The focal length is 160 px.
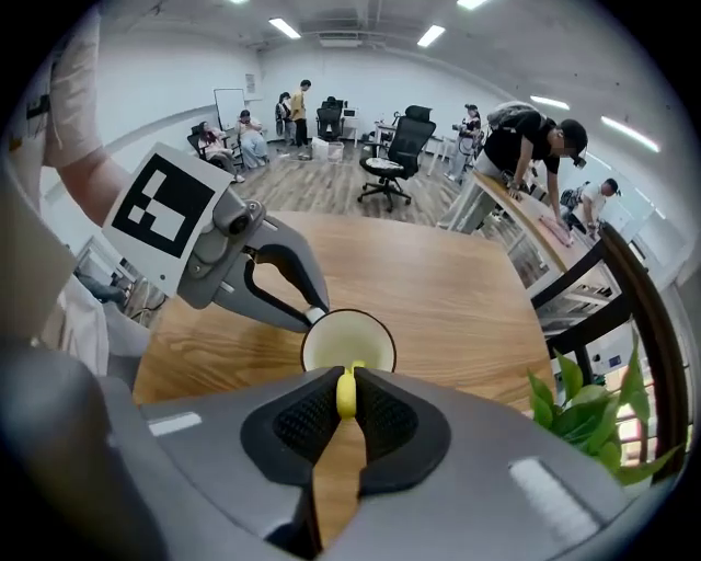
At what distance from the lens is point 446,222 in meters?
1.55

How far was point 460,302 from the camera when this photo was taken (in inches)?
10.74

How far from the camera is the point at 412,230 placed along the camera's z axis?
38.2cm

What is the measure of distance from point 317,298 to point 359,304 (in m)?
0.11

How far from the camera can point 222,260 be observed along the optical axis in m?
0.12

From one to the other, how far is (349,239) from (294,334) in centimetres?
22.4

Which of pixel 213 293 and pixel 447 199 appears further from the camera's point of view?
pixel 447 199

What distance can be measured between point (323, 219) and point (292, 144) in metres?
4.94

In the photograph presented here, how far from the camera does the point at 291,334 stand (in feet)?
0.75

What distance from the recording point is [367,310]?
0.841 ft

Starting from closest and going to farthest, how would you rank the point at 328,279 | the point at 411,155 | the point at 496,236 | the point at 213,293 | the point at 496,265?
the point at 213,293 < the point at 328,279 < the point at 496,265 < the point at 411,155 < the point at 496,236

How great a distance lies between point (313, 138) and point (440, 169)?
3.02m

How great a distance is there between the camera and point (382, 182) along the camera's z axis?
6.333 feet

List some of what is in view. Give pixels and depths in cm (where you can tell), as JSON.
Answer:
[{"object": "cup", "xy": [347, 341], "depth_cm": 13.6}, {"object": "yellow brush handle", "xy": [345, 393]}]

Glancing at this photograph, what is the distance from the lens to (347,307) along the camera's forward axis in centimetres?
26.1

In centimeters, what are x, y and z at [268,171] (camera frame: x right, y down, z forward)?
(-146.8, -203.7, 244.8)

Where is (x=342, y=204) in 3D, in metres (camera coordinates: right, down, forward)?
(-0.102, -0.975, 1.881)

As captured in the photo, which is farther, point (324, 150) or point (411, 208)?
point (324, 150)
